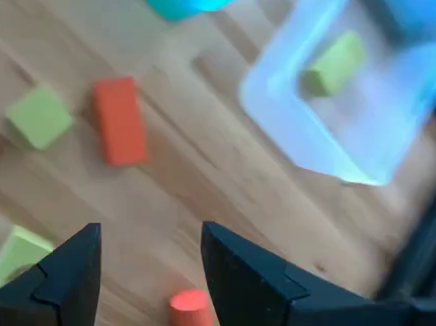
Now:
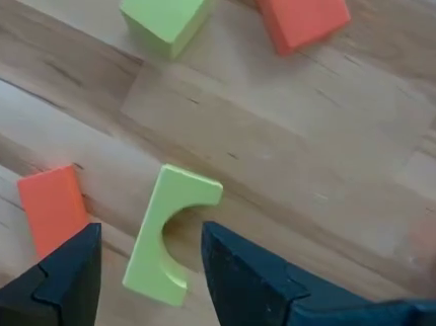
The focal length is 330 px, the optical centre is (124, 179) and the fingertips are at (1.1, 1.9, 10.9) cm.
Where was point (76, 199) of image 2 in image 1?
out of view
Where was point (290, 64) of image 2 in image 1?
[111, 171]
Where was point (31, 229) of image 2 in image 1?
out of view
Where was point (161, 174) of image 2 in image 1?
[11, 232]
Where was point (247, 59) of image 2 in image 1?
[86, 162]
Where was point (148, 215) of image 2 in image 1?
out of view
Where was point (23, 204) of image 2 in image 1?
out of view
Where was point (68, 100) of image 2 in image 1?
out of view
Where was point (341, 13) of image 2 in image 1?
[142, 153]
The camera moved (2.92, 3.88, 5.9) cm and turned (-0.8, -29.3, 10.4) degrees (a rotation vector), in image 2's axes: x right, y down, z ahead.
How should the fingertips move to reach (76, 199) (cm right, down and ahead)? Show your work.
In image 1: out of view, so can't triangulate
Depth by eye ≈ 17.7 cm
Right of the camera = (x - centre x) * depth / focal length = (76 - 124) * 17.7 / 330 = -2.6 cm
Down from the camera = (y - centre y) * depth / focal length = (199 - 179) * 17.7 / 330 = 1.1 cm
Offset = (right, down, depth) - fingertips = (-2.6, 1.1, 17.7) - (1.1, 1.9, 10.9) = (-3.7, -0.8, 6.8) cm
Would the fingertips close on that exact spot? no
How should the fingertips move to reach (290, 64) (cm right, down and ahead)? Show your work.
In image 1: (111, 171)
Lens distortion: small
Without the rotation = (111, 171) rotated by (0.8, 29.3, -10.4) degrees = (289, 151)
Shift in y = 151 - 64 = 87 px
Pixels from centre = 151 - 179 = -28 px
Depth = (focal length * move down - pixels from centre * move ahead) / shift = (330 * 3.88 - (-28) * 5.9) / 87 = (1280.4 - (-165.2)) / 87 = 1445.6 / 87 = 16.6 cm
Right of the camera = (x - centre x) * depth / focal length = (290 - 124) * 16.6 / 330 = 8.4 cm
Down from the camera = (y - centre y) * depth / focal length = (64 - 179) * 16.6 / 330 = -5.8 cm
Offset = (right, down, depth) - fingertips = (8.4, -5.8, 16.6) - (1.1, 1.9, 10.9) = (7.3, -7.7, 5.7) cm
Would the fingertips close on that exact spot? no
